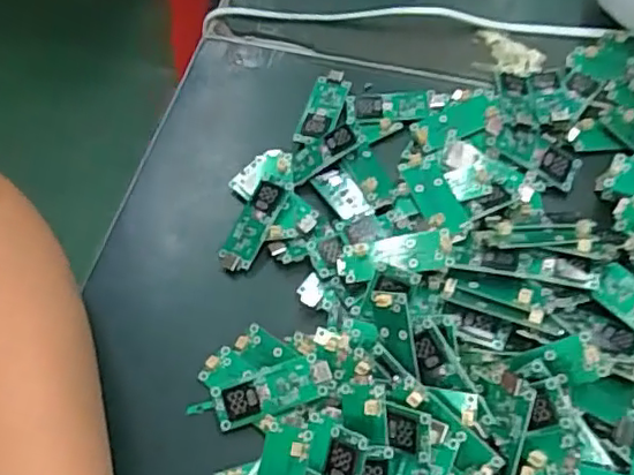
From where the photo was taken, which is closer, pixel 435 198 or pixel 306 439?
pixel 306 439

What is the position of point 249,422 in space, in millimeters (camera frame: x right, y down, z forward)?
(-29, 79, 294)

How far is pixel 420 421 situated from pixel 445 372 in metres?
0.025

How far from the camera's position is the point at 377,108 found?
0.372m

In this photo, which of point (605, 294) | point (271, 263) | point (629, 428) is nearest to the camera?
point (629, 428)

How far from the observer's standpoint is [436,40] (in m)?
0.397

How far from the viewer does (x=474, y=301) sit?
0.295 meters

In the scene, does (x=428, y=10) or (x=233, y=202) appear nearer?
(x=233, y=202)

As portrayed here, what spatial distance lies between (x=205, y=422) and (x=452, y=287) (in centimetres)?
12.2

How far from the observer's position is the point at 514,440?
264 mm

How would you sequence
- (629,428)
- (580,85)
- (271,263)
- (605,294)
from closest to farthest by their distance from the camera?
(629,428), (605,294), (271,263), (580,85)

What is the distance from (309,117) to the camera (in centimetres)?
37.1

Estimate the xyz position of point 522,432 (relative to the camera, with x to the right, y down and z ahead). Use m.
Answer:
(0.078, 0.074, 0.263)

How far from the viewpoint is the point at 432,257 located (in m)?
0.302

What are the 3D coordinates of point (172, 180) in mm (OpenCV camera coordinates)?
(-77, -30, 369)

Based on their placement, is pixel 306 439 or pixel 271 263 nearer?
pixel 306 439

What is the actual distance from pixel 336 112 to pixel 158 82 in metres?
1.238

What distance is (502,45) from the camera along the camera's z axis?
1.289ft

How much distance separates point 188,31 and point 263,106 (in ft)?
2.697

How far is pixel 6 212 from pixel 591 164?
27.5 centimetres

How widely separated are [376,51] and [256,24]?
0.074 meters

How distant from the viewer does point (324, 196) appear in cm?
34.8

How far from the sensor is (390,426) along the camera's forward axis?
10.66 inches
